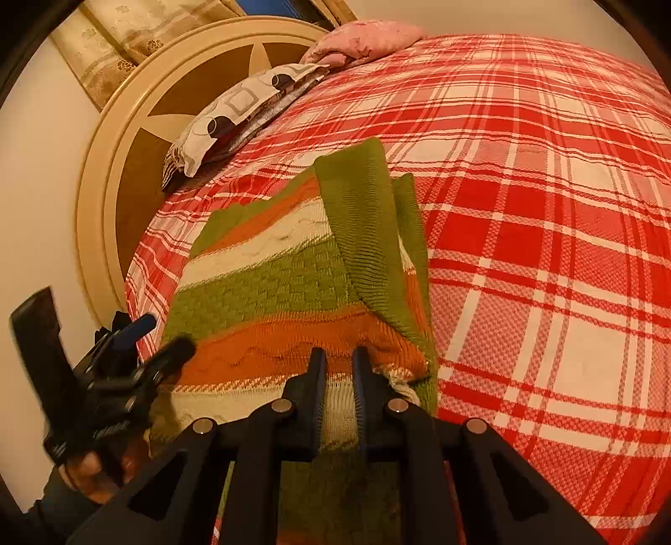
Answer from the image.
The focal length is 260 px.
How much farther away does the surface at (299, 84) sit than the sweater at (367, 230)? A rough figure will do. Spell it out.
Fifty centimetres
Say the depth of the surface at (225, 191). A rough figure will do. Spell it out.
Thirty-nine centimetres
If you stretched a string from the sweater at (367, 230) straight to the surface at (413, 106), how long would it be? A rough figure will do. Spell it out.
Twenty-nine centimetres
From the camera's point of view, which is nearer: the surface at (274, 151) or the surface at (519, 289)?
The surface at (519, 289)
